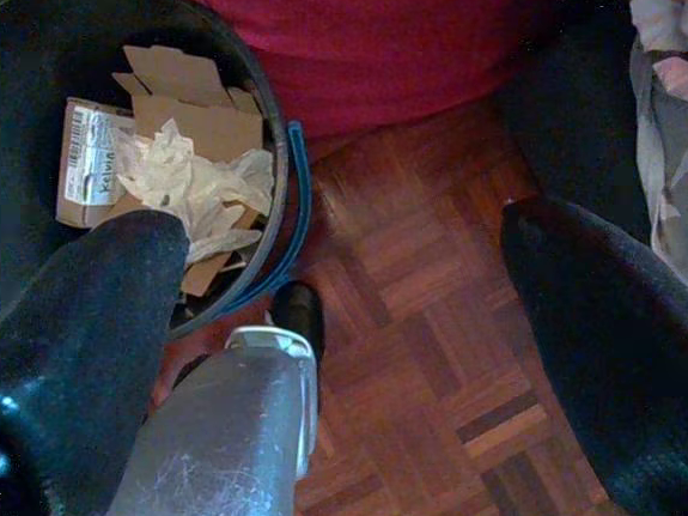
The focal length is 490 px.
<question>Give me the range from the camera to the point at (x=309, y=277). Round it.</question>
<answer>~64 cm</answer>
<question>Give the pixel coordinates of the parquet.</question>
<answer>(x=442, y=369)</answer>
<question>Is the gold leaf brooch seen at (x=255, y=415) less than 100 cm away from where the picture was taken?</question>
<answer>can't see any gold leaf brooch</answer>
